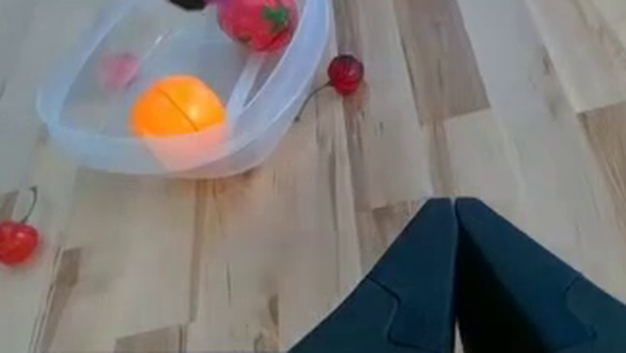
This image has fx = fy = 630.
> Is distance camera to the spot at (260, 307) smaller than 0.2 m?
No
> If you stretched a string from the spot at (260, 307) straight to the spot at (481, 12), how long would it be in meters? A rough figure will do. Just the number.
0.24
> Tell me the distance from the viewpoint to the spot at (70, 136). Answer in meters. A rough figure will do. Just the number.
0.38
